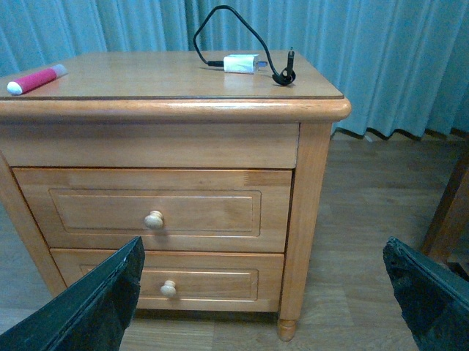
Q1. How far are the gripper fingertips from the pink marker in mm?
A1. My estimate: 381 millimeters.

Q2. how much further does the gripper need to advance to be level with the round knob at x=154, y=221
In mm, please.
A2. The round knob at x=154, y=221: 246 millimeters.

Q3. In the left-right direction, how far is the round knob at x=154, y=221 from the fingers in mm?
A3. Maybe 121 millimeters to the left.

